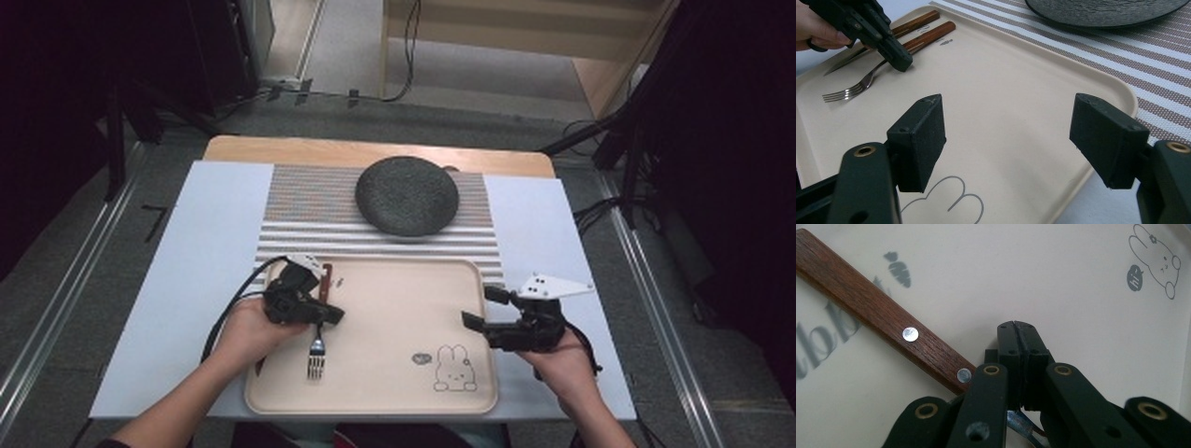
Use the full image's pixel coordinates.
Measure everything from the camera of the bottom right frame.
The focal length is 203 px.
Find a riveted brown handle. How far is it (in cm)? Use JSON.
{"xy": [883, 318], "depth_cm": 8.6}
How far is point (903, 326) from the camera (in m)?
0.09
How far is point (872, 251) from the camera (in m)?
0.10
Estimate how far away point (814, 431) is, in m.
0.07
